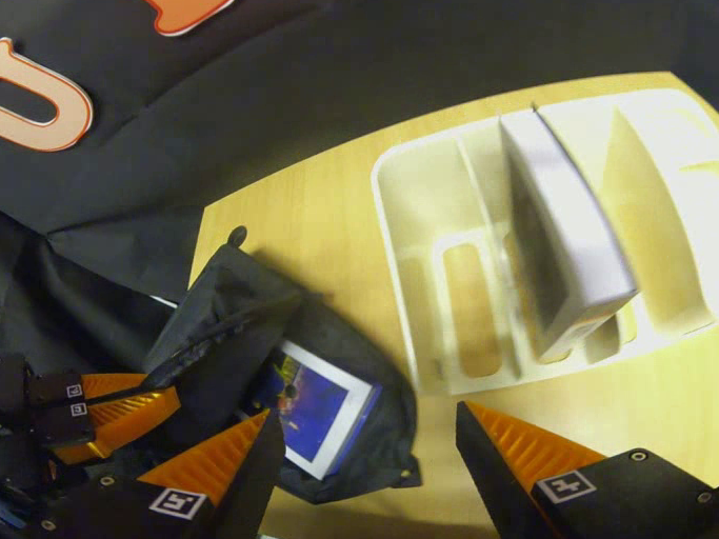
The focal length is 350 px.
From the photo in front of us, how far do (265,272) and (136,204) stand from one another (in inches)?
20.02

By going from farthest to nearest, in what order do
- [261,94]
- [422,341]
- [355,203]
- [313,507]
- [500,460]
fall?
1. [355,203]
2. [261,94]
3. [313,507]
4. [422,341]
5. [500,460]

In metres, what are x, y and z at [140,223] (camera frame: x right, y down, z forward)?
(-0.589, -0.142, 0.769)

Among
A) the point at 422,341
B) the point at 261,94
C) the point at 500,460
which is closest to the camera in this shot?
the point at 500,460

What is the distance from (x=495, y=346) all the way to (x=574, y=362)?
0.309 ft

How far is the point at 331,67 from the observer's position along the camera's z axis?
15.74 inches

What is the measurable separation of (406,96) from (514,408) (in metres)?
0.525

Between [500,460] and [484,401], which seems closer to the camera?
[500,460]

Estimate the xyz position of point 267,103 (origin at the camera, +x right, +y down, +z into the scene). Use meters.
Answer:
(-0.142, -0.295, 0.458)

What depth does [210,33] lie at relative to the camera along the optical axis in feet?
0.955

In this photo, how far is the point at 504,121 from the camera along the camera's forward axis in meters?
0.191

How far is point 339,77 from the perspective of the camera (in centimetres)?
42.2

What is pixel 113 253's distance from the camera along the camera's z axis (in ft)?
2.660

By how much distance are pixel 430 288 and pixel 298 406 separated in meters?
0.232

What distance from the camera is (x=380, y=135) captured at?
1.878 feet

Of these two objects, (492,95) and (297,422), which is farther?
(492,95)

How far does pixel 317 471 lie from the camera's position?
1.149 ft

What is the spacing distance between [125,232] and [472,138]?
2.957 feet

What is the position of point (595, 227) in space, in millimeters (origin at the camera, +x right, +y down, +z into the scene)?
(117, -24, 137)

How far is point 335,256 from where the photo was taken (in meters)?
0.512

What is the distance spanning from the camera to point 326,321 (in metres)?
0.422

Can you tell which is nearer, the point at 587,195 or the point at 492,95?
the point at 587,195

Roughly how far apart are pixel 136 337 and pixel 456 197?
98.8 cm
